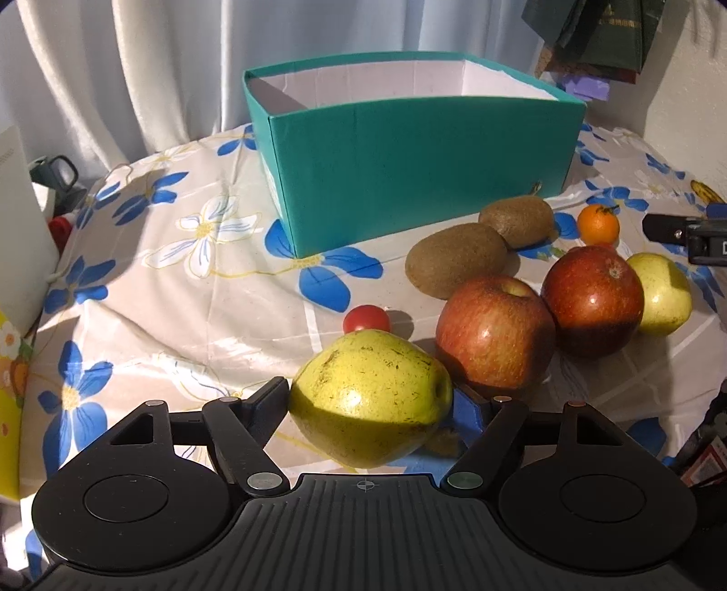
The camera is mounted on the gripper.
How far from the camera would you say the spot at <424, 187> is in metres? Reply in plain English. That's 0.236 m.
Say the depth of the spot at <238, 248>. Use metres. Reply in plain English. 0.250 m.
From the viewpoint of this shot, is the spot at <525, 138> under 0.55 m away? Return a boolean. true
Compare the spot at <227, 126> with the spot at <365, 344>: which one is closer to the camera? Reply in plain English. The nearer one is the spot at <365, 344>.
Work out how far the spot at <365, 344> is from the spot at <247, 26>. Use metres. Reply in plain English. Estimated: 0.460 m.
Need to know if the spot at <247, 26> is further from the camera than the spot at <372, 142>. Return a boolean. true
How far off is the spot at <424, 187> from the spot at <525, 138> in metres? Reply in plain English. Around 0.100 m, point to point.
